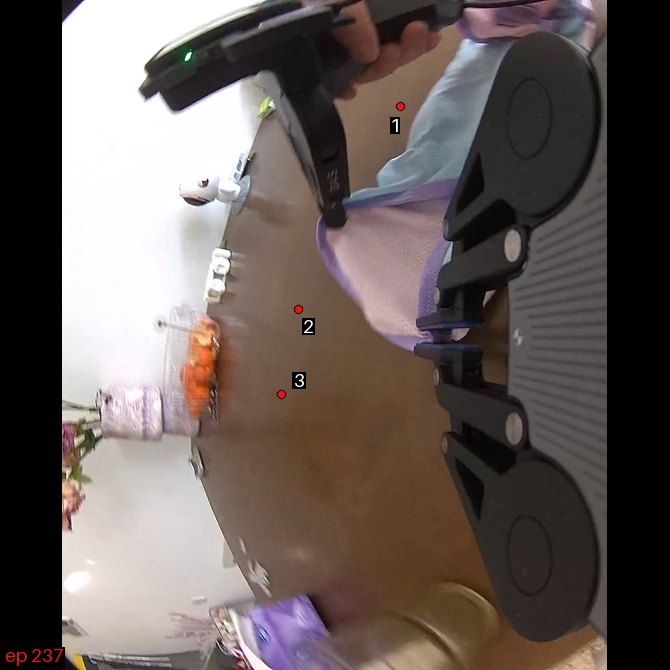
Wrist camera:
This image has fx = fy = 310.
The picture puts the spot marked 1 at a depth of 9.1 in.
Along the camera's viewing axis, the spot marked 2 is 13.0 in out.
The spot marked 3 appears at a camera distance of 13.5 in.
